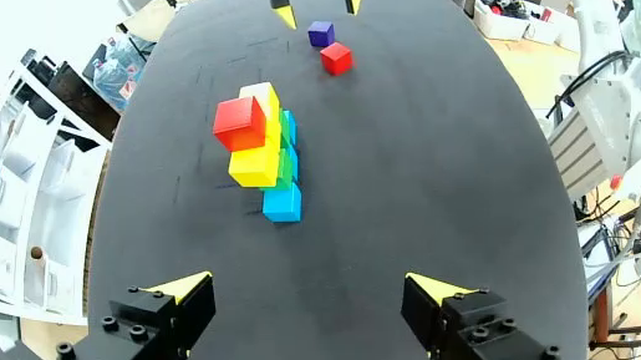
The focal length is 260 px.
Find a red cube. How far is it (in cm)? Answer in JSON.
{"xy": [238, 128], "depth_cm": 17.8}
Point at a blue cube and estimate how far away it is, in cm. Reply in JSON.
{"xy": [283, 203], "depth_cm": 24.0}
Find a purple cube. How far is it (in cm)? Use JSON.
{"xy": [321, 31], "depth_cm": 34.2}
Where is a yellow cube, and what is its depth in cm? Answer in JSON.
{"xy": [263, 91], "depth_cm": 22.7}
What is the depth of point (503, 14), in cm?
114.6
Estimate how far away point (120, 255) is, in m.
0.289
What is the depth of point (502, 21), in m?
1.150
